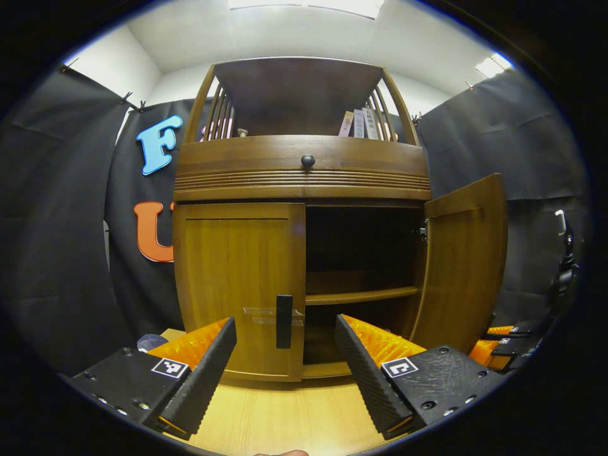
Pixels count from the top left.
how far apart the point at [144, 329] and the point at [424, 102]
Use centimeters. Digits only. 238.9
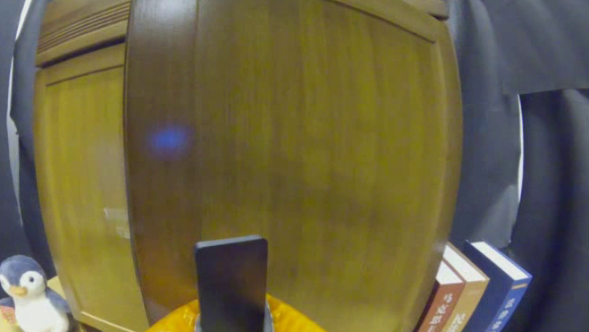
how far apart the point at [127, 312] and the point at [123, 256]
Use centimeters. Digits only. 13.1
